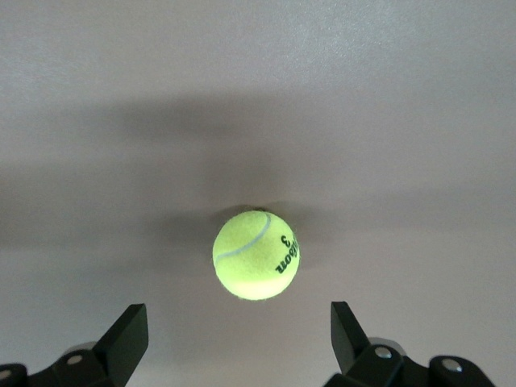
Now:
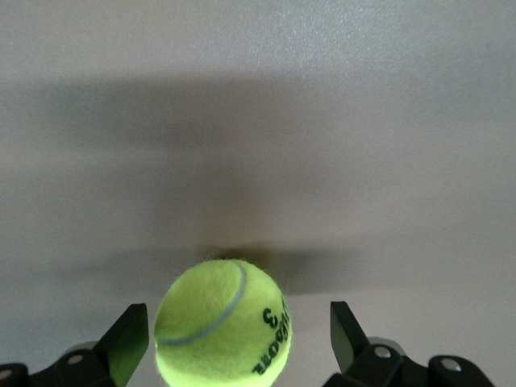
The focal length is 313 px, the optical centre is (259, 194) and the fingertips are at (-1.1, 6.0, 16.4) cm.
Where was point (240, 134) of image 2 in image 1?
[266, 130]
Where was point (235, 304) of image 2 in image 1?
[264, 232]
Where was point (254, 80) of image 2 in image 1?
[276, 95]
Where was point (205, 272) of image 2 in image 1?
[245, 215]
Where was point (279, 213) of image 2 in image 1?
[292, 181]
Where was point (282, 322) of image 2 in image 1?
[293, 246]
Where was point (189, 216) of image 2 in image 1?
[230, 185]
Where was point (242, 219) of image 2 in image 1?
[266, 186]
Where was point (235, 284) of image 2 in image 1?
[263, 221]
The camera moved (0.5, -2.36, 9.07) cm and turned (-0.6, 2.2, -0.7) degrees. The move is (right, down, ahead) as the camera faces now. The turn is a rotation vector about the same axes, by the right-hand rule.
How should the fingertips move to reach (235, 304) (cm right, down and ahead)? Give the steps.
Same point in image 1: (264, 232)
Lens distortion: small
Without the rotation = (264, 232) rotated by (0.6, -2.2, 0.7) degrees = (252, 229)
Disparity in y = 229 - 304 = -75 px
Pixels from centre = 229 - 194 = 35 px
Depth = (focal length * move down - pixels from centre * move ahead) / disparity = (313 * (-2.36) - 35 * 9.07) / (-75) = (-738.68 - 317.45) / (-75) = -1056.13 / (-75) = 14.1 cm
Right of the camera = (x - centre x) * depth / focal length = (235 - 259) * 14.1 / 313 = -1.1 cm
Down from the camera = (y - centre y) * depth / focal length = (304 - 194) * 14.1 / 313 = 5.0 cm
From the fingertips = (right, down, depth) - fingertips = (-1.1, 5.0, 14.1) - (-1.1, 6.0, 16.4) = (0.0, -1.0, -2.3) cm
Between the fingers? maybe
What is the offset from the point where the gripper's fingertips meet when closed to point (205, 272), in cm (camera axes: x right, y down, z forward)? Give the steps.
Same point in image 1: (245, 215)
Lens distortion: small
Without the rotation = (245, 215) rotated by (0.6, -2.2, 0.7) degrees = (233, 212)
Disparity in y = 212 - 272 = -60 px
Pixels from centre = 212 - 194 = 18 px
Depth = (focal length * move down - pixels from centre * move ahead) / disparity = (313 * (-2.36) - 18 * 9.07) / (-60) = (-738.68 - 163.26) / (-60) = -901.94 / (-60) = 15.0 cm
Right of the camera = (x - centre x) * depth / focal length = (205 - 259) * 15.0 / 313 = -2.6 cm
Down from the camera = (y - centre y) * depth / focal length = (272 - 194) * 15.0 / 313 = 3.7 cm
From the fingertips = (right, down, depth) - fingertips = (-2.6, 3.7, 15.0) - (-1.1, 6.0, 16.4) = (-1.5, -2.3, -1.4) cm
Between the fingers? no
